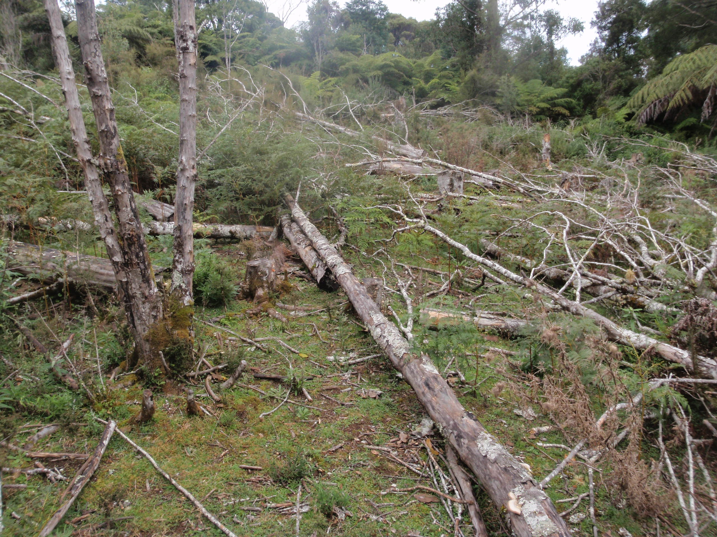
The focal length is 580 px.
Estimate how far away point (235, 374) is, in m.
3.373
